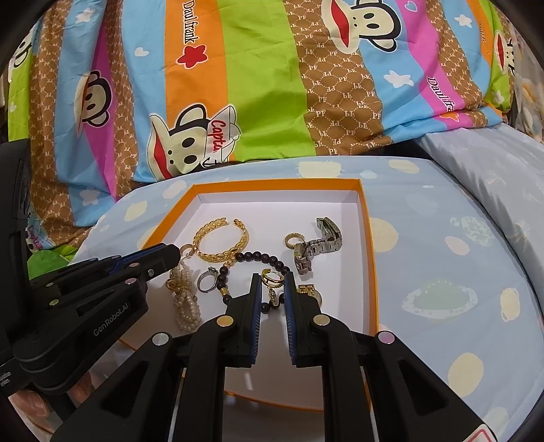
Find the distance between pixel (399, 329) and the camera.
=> approximately 116 millimetres
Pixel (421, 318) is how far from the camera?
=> approximately 116 millimetres
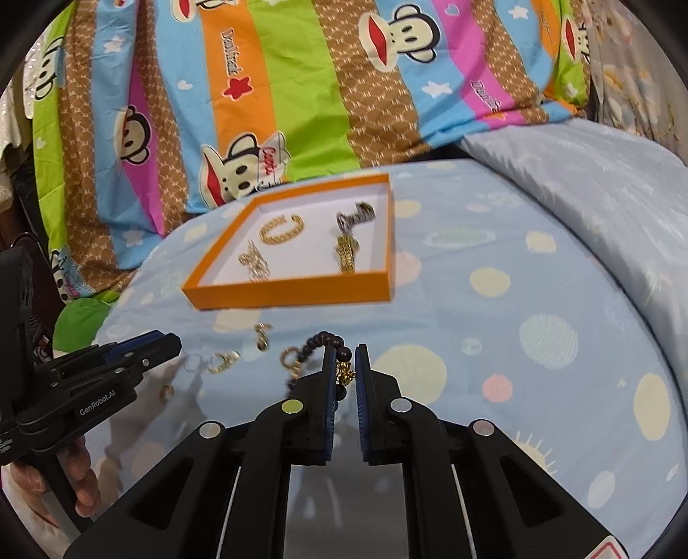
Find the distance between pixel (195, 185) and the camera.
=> approximately 502 millimetres
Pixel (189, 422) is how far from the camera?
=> approximately 163 millimetres
